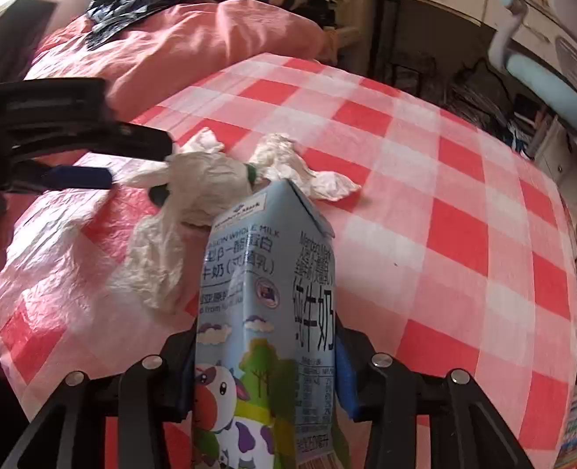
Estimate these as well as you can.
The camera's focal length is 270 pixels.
Query: If you measured straight from the point at (441, 212) to the point at (421, 119) with a ruler, what would you get in cm?
Result: 14.7 centimeters.
Query: Relative to the camera, is the point at (441, 212) farther off than the point at (223, 73)? Answer yes or no.
Result: No.
Query: Which lies at a shorter distance from the camera: the point at (211, 88) or the point at (126, 270)?
Result: The point at (126, 270).
Query: Which one is more in the foreground, the point at (421, 119) or the point at (339, 59)?
Result: The point at (421, 119).
Query: The point at (151, 306) closer than 6.8 centimeters to the lens? Answer yes or no.
Result: No.
